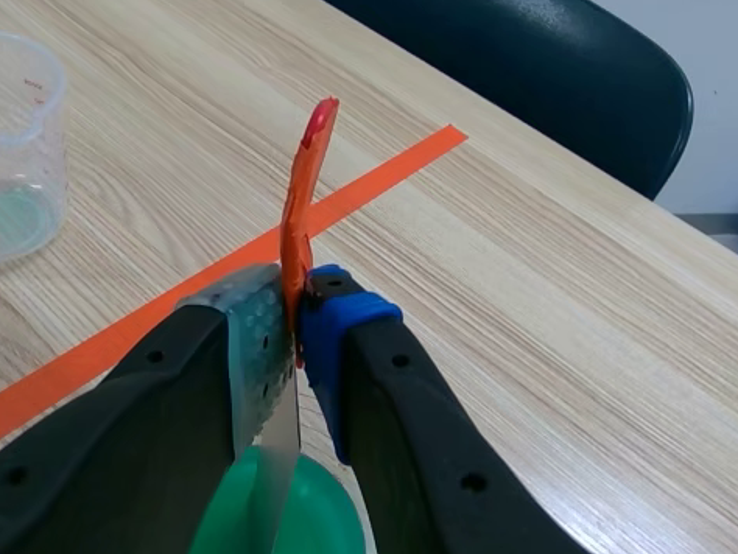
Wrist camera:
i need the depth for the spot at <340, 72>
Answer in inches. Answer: approximately 19.6 inches
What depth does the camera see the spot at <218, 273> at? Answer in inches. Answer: approximately 13.1 inches
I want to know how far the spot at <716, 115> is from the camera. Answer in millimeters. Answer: approximately 1348 millimeters
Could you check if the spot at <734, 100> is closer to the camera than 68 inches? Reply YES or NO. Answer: YES
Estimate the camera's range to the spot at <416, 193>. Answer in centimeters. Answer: approximately 41.6 centimeters
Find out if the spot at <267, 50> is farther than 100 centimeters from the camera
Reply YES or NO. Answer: NO
